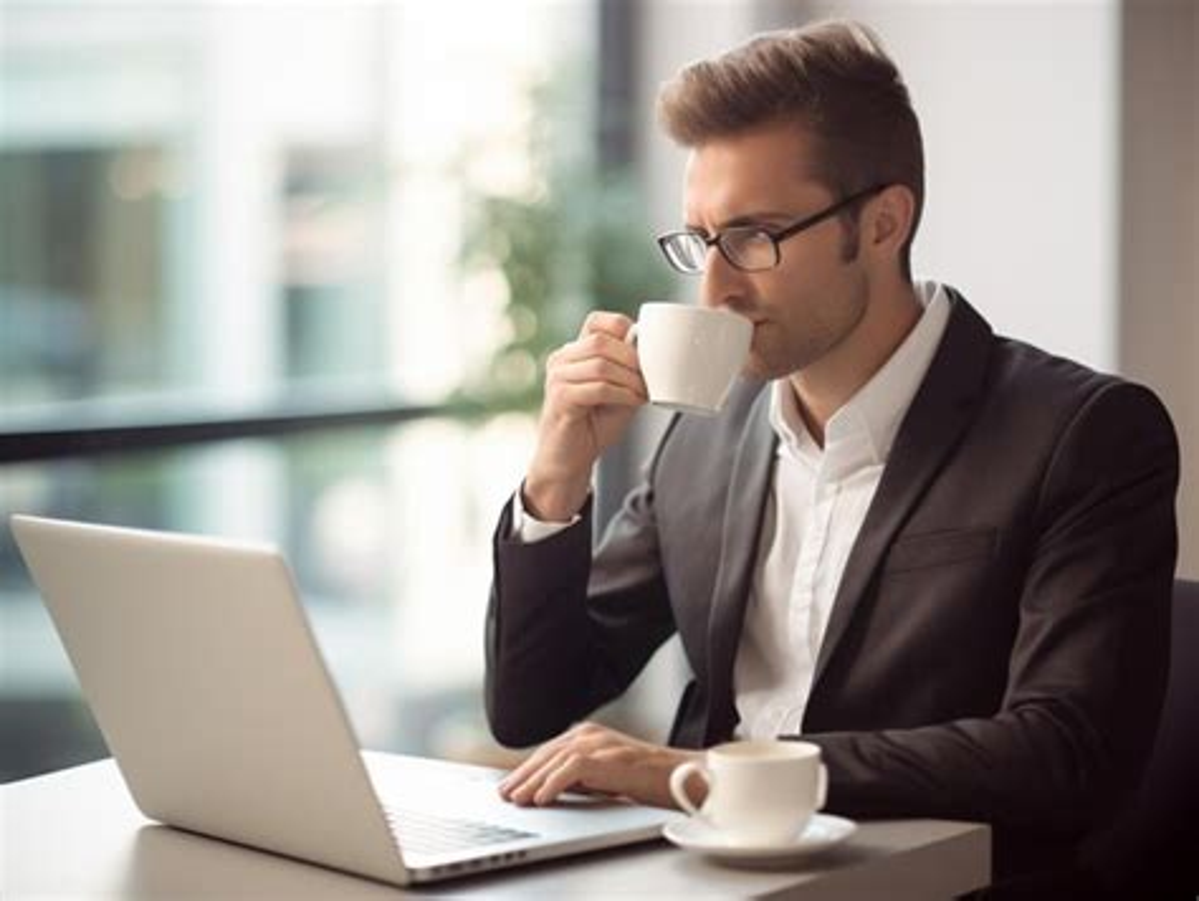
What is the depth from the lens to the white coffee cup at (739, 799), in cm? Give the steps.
Edge pixels: (670, 790), (827, 790)
Real size across the view ≈ 9.3 cm
Apparent size = 827 − 670 = 157 px
Focal length ≈ 3380 px
Distance = focal length × real size / apparent size = 3380 × 9.3 / 157 = 200.2 cm
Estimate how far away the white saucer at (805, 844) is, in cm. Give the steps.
Edge pixels: (662, 833), (855, 832)
Real size across the view ≈ 11.5 cm
Apparent size = √((855 − 662)² + (833 − 832)²) = 193 px
Distance = focal length × real size / apparent size = 3380 × 11.5 / 193 = 201.4 cm
